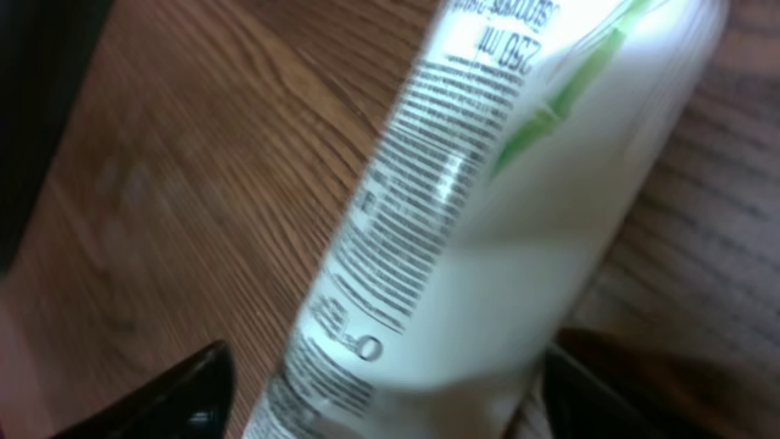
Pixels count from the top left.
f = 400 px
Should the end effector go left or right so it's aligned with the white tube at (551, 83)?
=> Right, that's it.
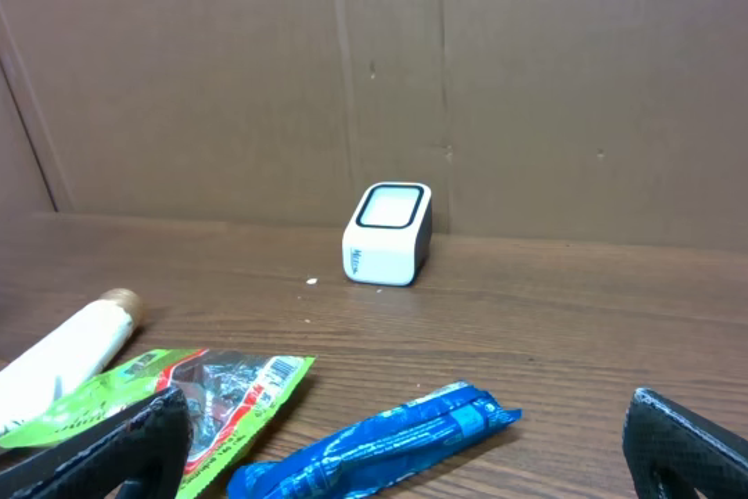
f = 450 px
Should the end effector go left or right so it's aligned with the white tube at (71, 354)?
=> Left, that's it.
